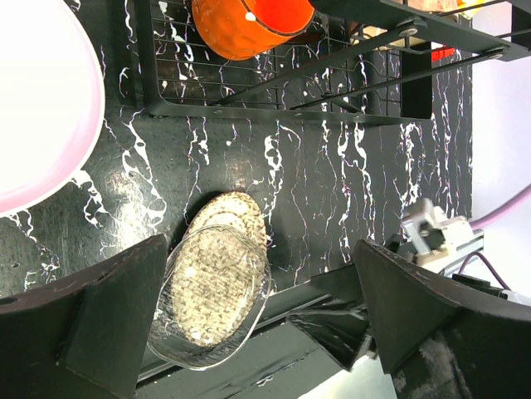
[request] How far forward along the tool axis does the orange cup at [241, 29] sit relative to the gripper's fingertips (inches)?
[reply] 7.9 in
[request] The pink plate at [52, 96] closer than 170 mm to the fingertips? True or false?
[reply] false
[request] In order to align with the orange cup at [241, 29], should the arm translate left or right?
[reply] left
